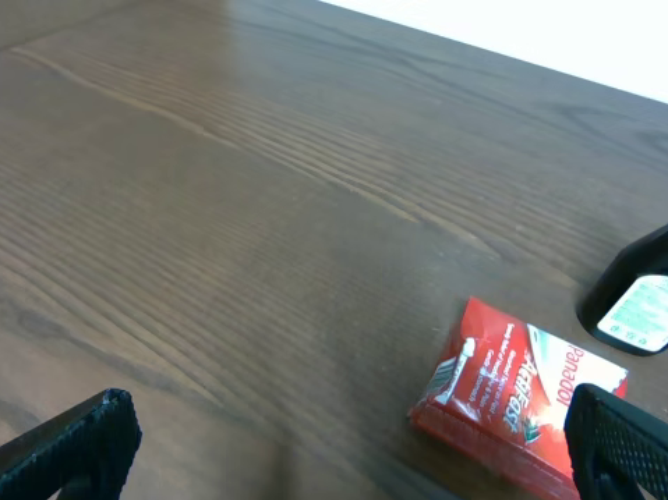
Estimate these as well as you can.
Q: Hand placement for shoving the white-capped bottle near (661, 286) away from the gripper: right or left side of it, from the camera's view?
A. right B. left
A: B.
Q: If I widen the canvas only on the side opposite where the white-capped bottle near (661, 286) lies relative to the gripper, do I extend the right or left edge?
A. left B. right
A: A.
